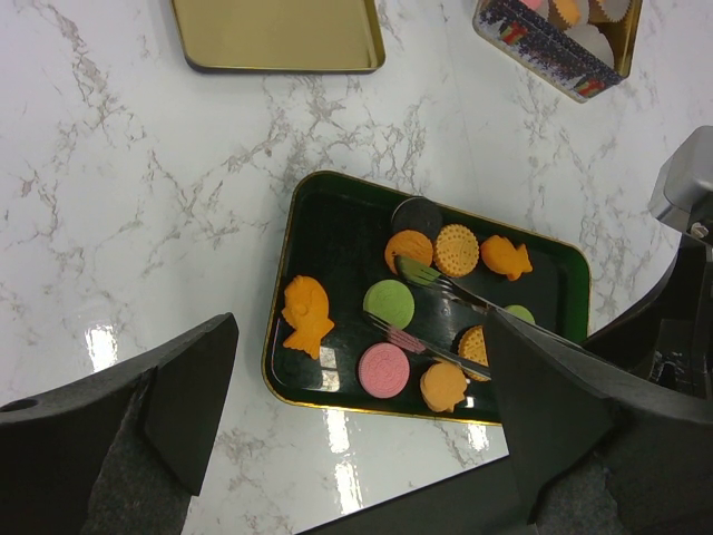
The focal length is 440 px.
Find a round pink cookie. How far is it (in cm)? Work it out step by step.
Position in the image: (384, 368)
Edges: (384, 343), (384, 398)
Apparent size = 398 - 343 = 55 px
True size ~ 4.4 cm
Distance from the camera = focal length * true size / apparent size = 440 * 4.4 / 55 = 35.2 cm
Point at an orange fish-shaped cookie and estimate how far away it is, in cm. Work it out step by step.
Position in the image: (305, 311)
Edges: (303, 350), (313, 279)
Apparent size = sqrt((313 - 303)**2 + (350 - 279)**2) = 72 px
True size ~ 5.5 cm
Distance from the camera = focal length * true size / apparent size = 440 * 5.5 / 72 = 33.6 cm
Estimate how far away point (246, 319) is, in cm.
33.2
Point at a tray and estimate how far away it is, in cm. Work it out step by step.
Position in the image: (313, 36)
Edges: (181, 36), (380, 36)
Apparent size = 380 - 181 = 199 px
True size ~ 17.2 cm
Distance from the camera = focal length * true size / apparent size = 440 * 17.2 / 199 = 38.0 cm
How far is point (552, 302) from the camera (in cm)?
44.7
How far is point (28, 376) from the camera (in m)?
0.276
